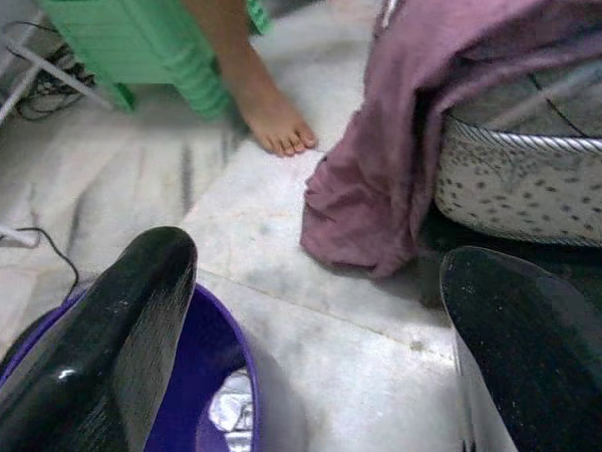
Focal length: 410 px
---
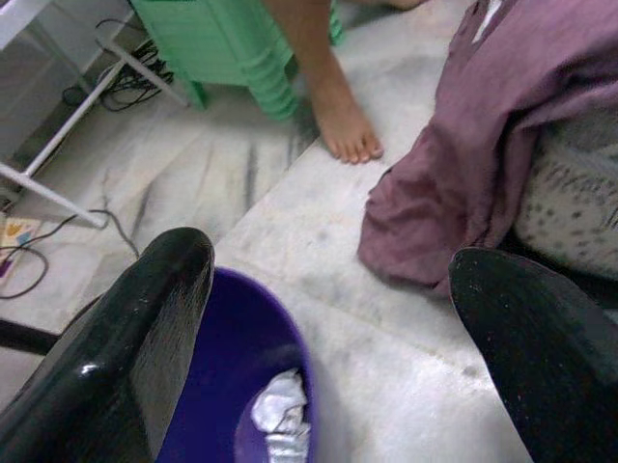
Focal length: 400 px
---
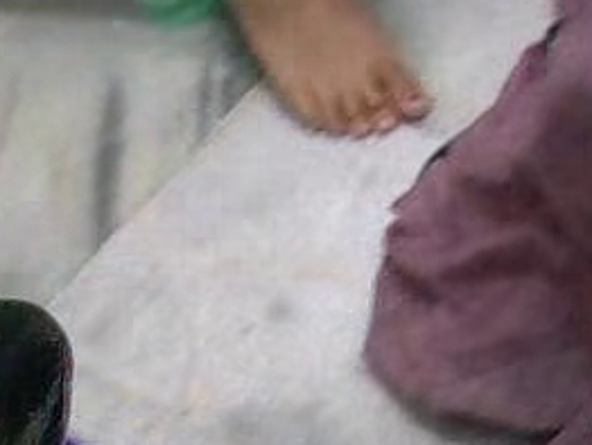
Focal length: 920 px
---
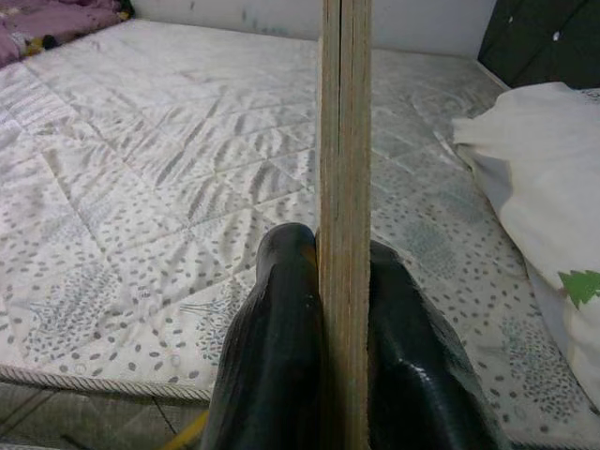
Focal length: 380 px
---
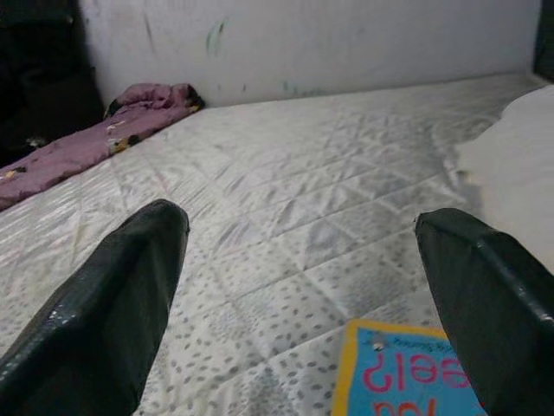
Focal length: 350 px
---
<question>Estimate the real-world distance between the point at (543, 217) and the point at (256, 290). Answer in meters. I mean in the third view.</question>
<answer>0.28 metres</answer>
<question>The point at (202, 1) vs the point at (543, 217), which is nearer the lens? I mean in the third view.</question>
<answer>The point at (543, 217)</answer>
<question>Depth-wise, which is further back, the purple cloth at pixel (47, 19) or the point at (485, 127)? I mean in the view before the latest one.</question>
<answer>The purple cloth at pixel (47, 19)</answer>
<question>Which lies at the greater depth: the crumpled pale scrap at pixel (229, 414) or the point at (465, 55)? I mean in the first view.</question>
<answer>The crumpled pale scrap at pixel (229, 414)</answer>
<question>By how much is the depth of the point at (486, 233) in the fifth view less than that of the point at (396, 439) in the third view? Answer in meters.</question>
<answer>0.52 metres</answer>
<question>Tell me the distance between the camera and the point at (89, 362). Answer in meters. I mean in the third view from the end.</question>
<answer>0.71 metres</answer>
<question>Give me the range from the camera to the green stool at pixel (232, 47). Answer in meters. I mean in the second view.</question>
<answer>0.78 metres</answer>
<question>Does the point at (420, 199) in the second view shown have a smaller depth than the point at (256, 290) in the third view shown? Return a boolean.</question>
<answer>True</answer>
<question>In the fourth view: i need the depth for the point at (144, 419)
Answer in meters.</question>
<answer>0.31 metres</answer>
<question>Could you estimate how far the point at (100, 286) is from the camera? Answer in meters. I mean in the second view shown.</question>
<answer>0.84 metres</answer>
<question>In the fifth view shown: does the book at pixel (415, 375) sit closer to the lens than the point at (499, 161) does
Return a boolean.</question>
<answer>True</answer>
